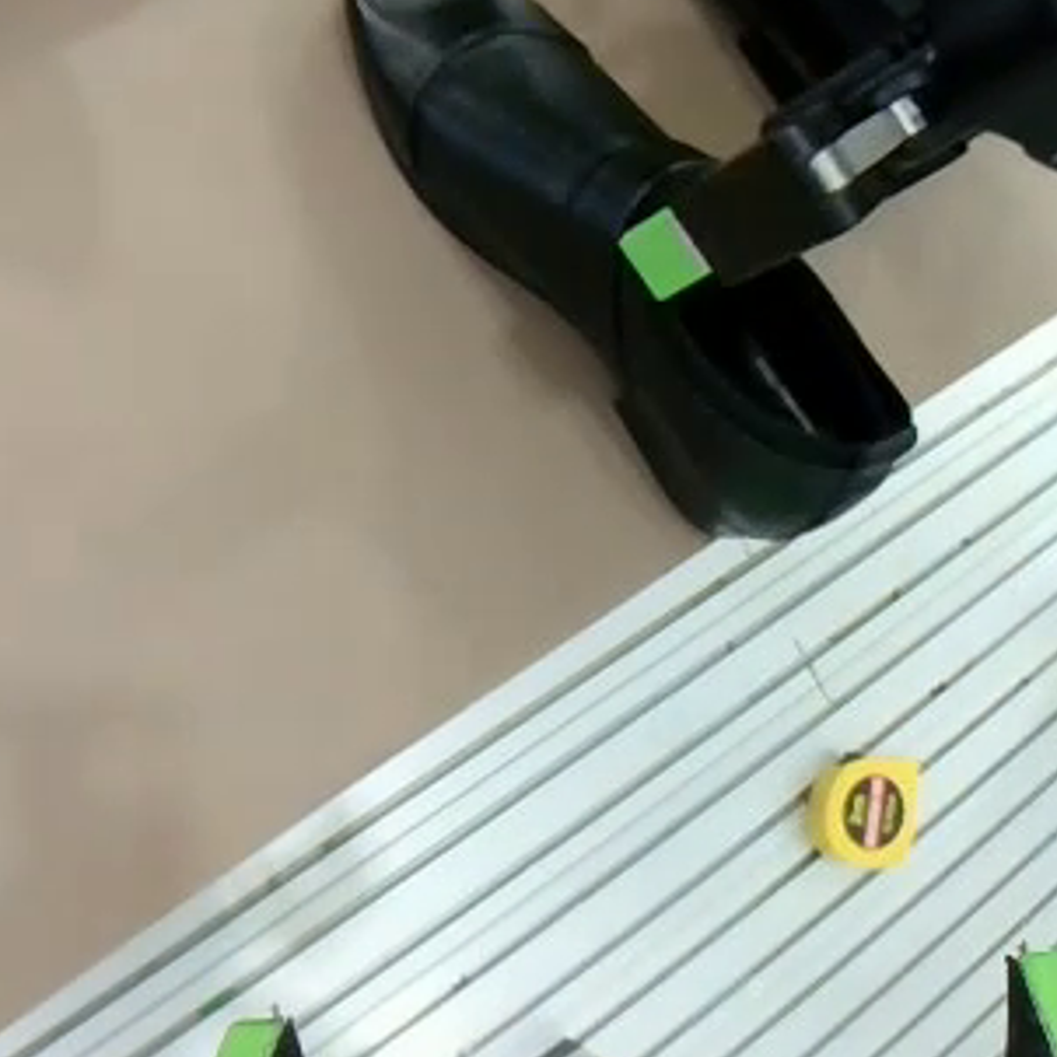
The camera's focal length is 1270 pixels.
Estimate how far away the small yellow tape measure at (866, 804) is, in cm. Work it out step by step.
True size ≈ 5.7 cm
Edge pixels: (866, 761), (866, 869)
Size in pixels = 869 - 761 = 108 px
Distance from the camera = focal length × true size / size in pixels = 1270 × 5.7 / 108 = 67.0 cm
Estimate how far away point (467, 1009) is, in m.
0.591
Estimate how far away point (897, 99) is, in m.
0.271
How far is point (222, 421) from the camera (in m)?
0.419
